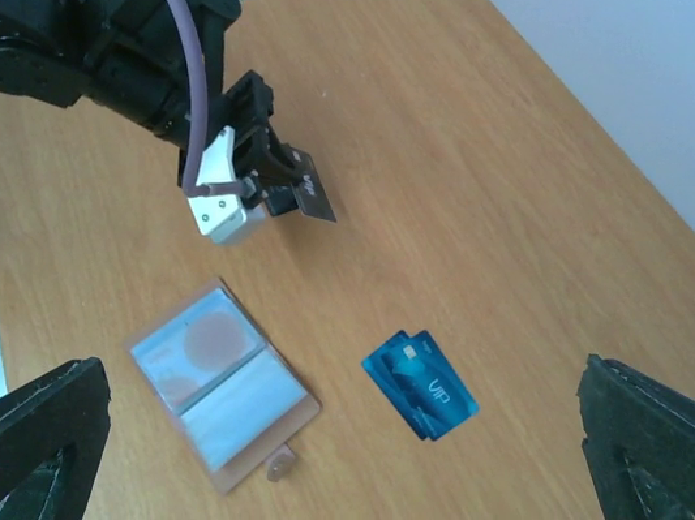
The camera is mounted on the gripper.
Question: Regardless of distance from the camera, which is larger, the card holder seen at (228,391) or the blue card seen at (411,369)?
1: the card holder 2: the blue card
Answer: 1

Question: Seen from the wrist camera, is moving the blue card toward the card holder seen at (228,391) a move to the right or to the left?
1: right 2: left
Answer: 2

